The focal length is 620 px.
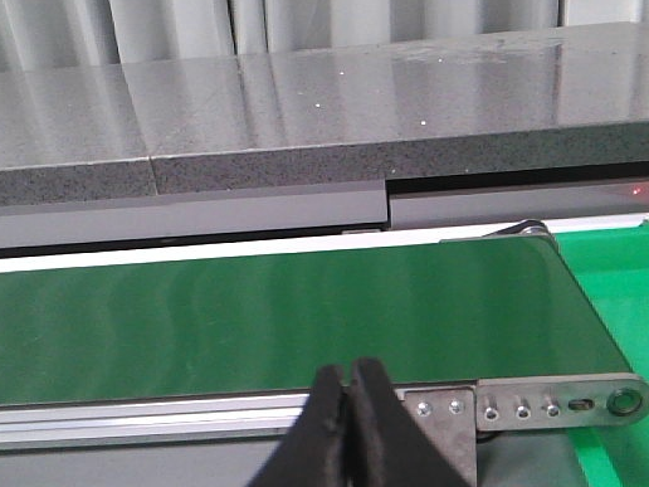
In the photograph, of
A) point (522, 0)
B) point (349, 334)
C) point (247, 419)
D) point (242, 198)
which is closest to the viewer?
point (247, 419)

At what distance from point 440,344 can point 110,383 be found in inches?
6.75

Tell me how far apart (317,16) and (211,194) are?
0.720 metres

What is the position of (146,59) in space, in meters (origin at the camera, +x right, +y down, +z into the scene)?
(-0.348, -0.359, 1.229)

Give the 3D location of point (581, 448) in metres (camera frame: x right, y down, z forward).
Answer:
(0.125, 0.100, 0.301)

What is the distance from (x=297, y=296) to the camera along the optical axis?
1.254 ft

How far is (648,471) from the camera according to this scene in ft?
1.039

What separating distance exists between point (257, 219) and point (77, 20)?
797 millimetres

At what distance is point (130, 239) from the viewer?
0.646 m

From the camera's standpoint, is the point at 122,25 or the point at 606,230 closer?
the point at 606,230

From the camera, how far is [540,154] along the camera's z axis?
0.567m

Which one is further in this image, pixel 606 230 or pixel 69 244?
pixel 69 244

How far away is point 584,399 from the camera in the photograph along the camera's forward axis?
0.942 ft

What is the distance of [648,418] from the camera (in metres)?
0.348

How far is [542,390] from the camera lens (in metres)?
0.287

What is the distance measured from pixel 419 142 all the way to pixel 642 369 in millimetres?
275

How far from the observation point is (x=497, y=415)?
0.292m

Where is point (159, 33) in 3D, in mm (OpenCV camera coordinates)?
(-323, -411, 1227)

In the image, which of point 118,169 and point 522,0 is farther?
point 522,0

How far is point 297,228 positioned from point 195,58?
60.9cm

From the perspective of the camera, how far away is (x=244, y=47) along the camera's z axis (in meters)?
1.189

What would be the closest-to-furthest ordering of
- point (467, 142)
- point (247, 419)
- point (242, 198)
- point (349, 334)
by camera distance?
point (247, 419)
point (349, 334)
point (467, 142)
point (242, 198)

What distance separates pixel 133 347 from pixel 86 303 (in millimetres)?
71
